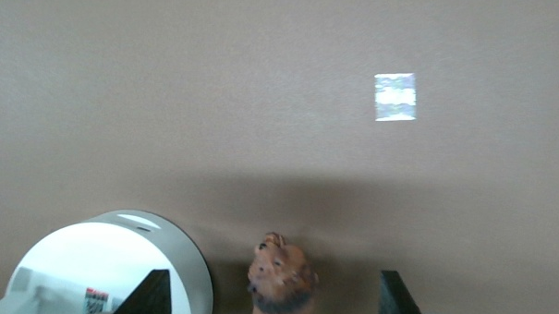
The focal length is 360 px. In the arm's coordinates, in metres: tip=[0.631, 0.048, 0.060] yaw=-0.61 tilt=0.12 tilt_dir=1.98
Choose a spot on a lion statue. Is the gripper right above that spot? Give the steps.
Lion statue: pixel (279, 296)
Going straight down, the gripper lands at: (277, 276)
Offset right in the image ≈ 0.002 m
Offset up in the image ≈ -0.010 m
Image right, in the arm's axes = (cos(yaw), sin(yaw)) = (cos(-0.61), sin(-0.61)) = (0.820, -0.573)
Image up, in the arm's axes = (-sin(yaw), cos(yaw)) = (0.573, 0.820)
Move = offset right · image right + offset up · image up = 0.002 · (0.820, -0.573) + (-0.010) · (0.573, 0.820) = (-0.004, -0.009) m
Goal = tip + move = (0.631, 0.048) + (-0.004, -0.009) = (0.627, 0.039) m
Distance to move = √((-0.004)² + (-0.009)²) = 0.010 m
Lined up (within 0.02 m)? 0.010 < 0.02, so yes
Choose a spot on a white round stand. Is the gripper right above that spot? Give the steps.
White round stand: pixel (120, 277)
Going straight down, the gripper lands at: (277, 276)
Offset right in the image ≈ -0.099 m
Offset up in the image ≈ -0.017 m
Image right, in the arm's axes = (cos(yaw), sin(yaw)) = (cos(-0.61), sin(-0.61)) = (0.820, -0.573)
Image up, in the arm's axes = (-sin(yaw), cos(yaw)) = (0.573, 0.820)
Move = offset right · image right + offset up · image up = -0.099 · (0.820, -0.573) + (-0.017) · (0.573, 0.820) = (-0.091, 0.043) m
Goal = tip + move = (0.631, 0.048) + (-0.091, 0.043) = (0.540, 0.091) m
Distance to move = √((-0.091)² + 0.043²) = 0.101 m
Lined up (within 0.02 m)? 0.101 ≥ 0.02, so no
